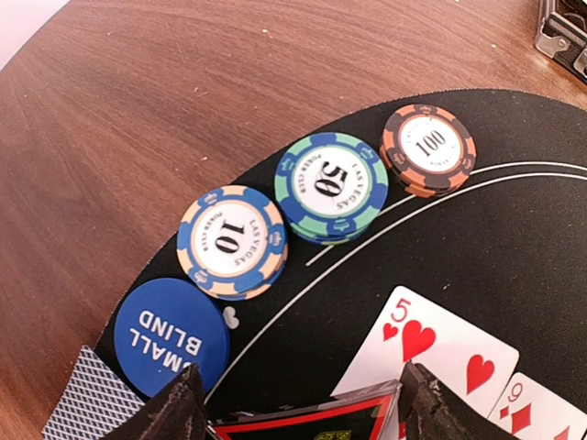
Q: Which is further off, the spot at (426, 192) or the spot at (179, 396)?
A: the spot at (426, 192)
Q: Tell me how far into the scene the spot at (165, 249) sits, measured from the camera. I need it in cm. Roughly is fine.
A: 12 cm
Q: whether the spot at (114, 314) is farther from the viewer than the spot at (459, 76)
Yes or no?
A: no
